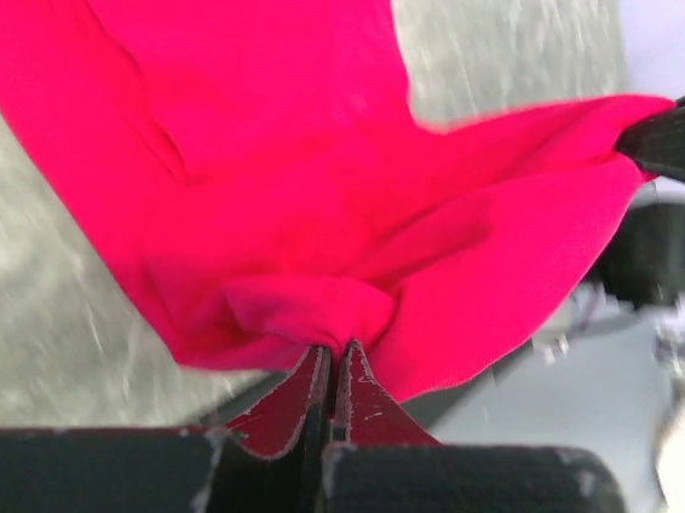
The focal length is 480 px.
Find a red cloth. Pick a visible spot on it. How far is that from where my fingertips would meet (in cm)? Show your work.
Where the fingertips would meet: at (339, 349), depth ≈ 14.9 cm
Red cloth: at (235, 150), depth ≈ 25.2 cm
Ahead = object depth - fingertip depth = 25.2 - 14.9 = 10.3 cm
Right of the fingertips ≈ -6.0 cm
Down from the fingertips ≈ -9.4 cm
Straight-line distance = √(ahead² + right² + down²) = √(10.3² + (-6.0)² + (-9.4)²) = 15.2 cm
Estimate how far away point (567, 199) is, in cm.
18.2
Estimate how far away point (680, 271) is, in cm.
34.4
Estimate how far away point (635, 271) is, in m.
0.364
